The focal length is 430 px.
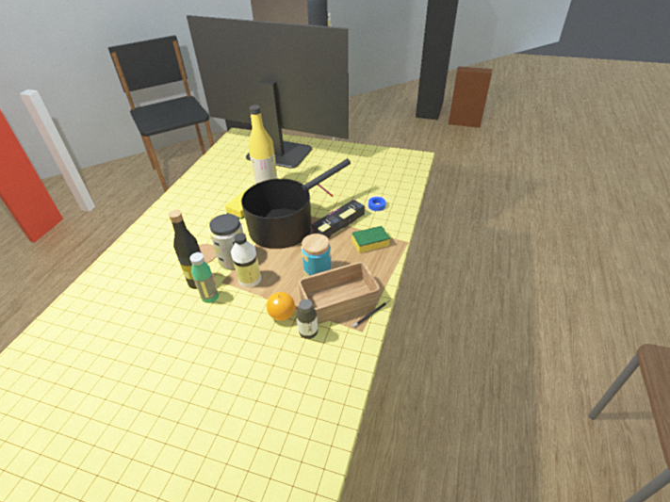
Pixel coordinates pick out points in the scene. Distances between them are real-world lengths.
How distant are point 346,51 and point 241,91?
1.422ft

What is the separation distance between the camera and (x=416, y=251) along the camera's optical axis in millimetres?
2457

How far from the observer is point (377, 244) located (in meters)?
1.226

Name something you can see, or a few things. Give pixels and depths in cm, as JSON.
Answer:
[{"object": "bottle", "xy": [204, 279], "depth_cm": 104.5}]

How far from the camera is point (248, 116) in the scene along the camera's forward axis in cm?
159.3

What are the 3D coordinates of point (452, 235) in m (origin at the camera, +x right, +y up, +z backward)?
(0.693, 0.089, -2.546)

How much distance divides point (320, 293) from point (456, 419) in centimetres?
97.6

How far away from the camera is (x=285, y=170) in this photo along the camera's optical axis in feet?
5.148

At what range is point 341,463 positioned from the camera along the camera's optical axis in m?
0.799

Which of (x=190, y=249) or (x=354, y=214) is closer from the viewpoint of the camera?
(x=190, y=249)

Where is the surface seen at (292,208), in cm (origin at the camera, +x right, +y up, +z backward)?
(-13.6, 13.6, -138.0)

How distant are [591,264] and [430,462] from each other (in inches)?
57.63

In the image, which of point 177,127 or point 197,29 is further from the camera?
point 177,127

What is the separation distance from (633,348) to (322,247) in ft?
5.494

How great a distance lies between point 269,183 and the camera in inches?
51.98

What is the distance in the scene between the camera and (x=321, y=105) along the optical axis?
1451 millimetres

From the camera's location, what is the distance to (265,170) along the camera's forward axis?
4.463 ft

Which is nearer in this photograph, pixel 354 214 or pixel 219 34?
pixel 354 214
